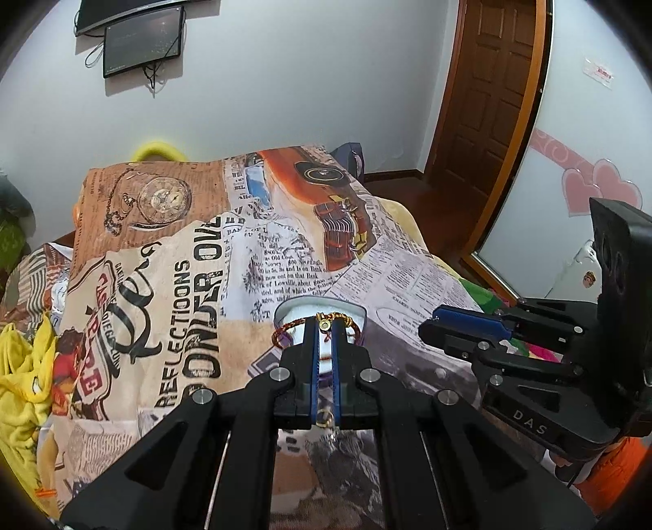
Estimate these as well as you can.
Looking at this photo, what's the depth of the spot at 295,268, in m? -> approximately 0.335 m
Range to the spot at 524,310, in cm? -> approximately 13.5 cm
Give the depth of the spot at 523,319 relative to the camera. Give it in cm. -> approximately 12.7 cm
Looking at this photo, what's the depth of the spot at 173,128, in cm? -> approximately 94.9 cm
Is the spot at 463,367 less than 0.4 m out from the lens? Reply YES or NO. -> YES
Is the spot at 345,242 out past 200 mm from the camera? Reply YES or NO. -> YES
